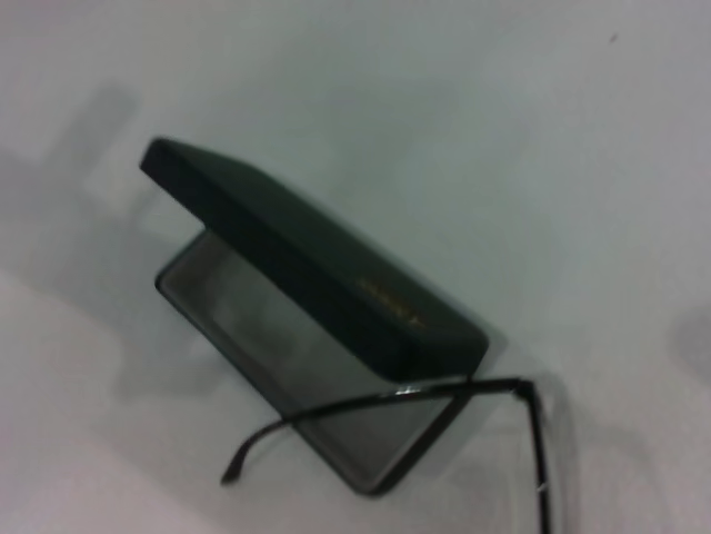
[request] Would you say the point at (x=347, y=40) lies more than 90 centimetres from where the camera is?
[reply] no
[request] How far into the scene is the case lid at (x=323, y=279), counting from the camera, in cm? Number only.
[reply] 24.6
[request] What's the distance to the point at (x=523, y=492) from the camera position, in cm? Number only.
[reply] 27.0
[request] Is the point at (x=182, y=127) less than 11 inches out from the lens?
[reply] no
